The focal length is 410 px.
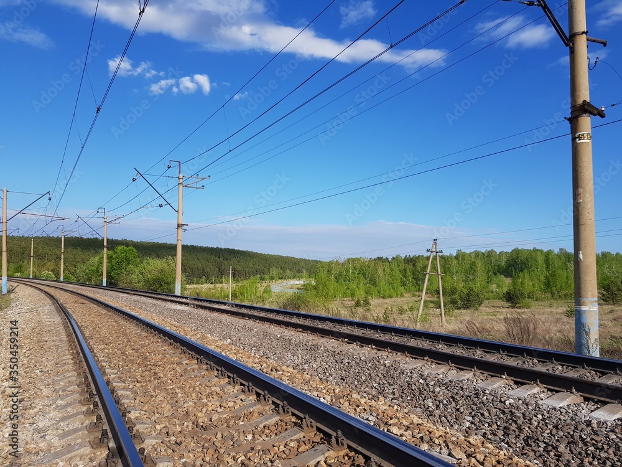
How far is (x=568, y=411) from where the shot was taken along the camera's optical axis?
5.12 m

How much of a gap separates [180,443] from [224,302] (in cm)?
1666

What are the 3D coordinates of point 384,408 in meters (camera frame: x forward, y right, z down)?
(5.44, 0.96, 2.29)

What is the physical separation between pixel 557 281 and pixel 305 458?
50.1 meters

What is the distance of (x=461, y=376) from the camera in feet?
22.3

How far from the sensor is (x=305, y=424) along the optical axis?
14.6 ft

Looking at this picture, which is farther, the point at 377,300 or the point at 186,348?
the point at 377,300

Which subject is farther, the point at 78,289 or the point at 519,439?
the point at 78,289

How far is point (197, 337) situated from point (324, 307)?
43.4 feet

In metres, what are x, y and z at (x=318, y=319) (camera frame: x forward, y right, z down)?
(14.23, 0.27, 2.96)

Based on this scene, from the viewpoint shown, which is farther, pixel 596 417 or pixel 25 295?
pixel 25 295

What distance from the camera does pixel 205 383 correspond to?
6566 millimetres

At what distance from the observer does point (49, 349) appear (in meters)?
10.1

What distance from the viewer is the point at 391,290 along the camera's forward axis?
5088 cm

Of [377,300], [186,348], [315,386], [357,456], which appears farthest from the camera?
[377,300]

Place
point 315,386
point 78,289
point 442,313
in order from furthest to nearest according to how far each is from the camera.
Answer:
point 78,289, point 442,313, point 315,386

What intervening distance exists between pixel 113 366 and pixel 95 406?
274 cm

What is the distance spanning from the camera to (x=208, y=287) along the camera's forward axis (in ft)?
142

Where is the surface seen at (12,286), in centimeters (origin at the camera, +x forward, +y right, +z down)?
(4688, -3386, 602)

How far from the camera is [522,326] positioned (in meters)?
10.7

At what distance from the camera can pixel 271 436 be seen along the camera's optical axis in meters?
4.39

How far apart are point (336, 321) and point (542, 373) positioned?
763cm

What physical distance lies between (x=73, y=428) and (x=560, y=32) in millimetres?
10795
